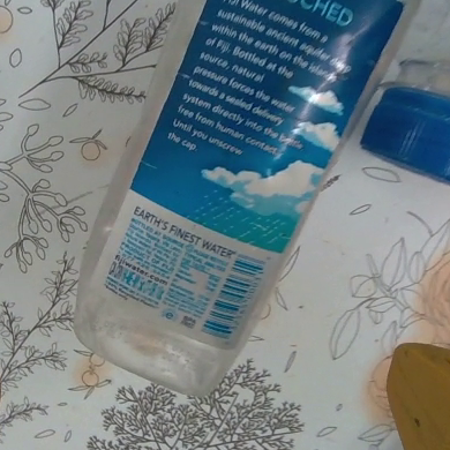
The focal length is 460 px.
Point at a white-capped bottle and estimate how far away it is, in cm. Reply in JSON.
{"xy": [295, 13], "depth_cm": 9.4}
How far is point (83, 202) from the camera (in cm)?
16.6
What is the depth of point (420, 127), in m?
0.112
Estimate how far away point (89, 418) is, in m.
0.181
